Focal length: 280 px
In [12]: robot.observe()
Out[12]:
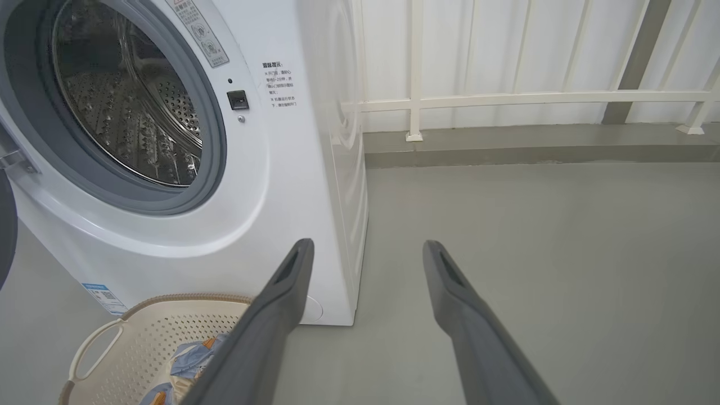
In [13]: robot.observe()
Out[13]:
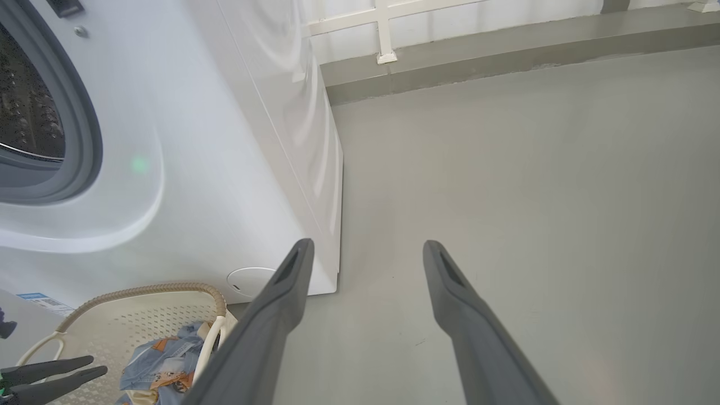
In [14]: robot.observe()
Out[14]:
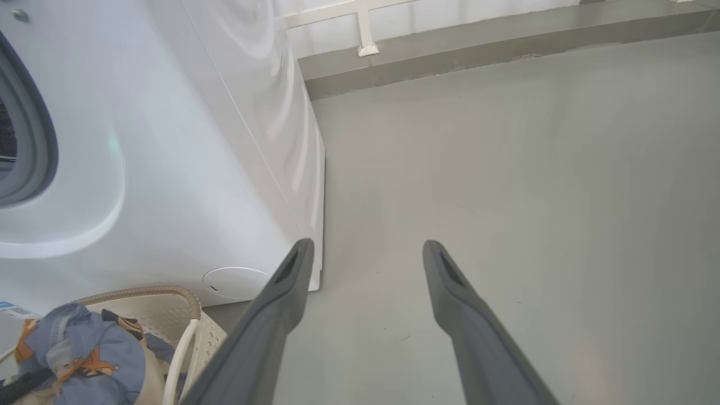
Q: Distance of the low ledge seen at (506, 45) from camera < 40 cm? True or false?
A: false
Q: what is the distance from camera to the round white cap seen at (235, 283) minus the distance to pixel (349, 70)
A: -49.4 cm
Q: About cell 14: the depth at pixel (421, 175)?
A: 60.7 cm
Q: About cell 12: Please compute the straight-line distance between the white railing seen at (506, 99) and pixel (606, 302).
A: 77.3 cm
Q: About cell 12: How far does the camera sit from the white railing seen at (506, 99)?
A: 103.5 cm
